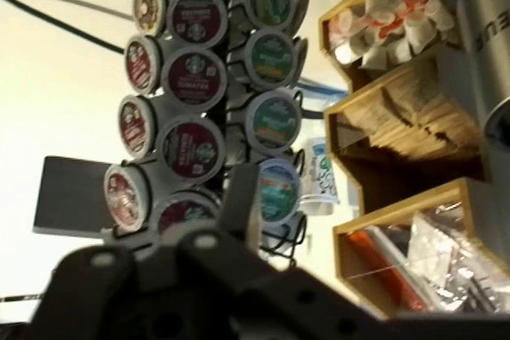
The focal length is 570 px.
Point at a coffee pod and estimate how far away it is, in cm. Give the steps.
Position in the image: (195, 80)
Opposite edges: (162, 75), (226, 84)
Size in the image = √((226 - 162)² + (84 - 75)²) = 65 px
Real size ≈ 4.9 cm
Depth = focal length · real size / size in the image = 570 · 4.9 / 65 = 43.0 cm
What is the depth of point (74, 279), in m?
0.101
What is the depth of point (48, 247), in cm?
160.7
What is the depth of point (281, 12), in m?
0.498
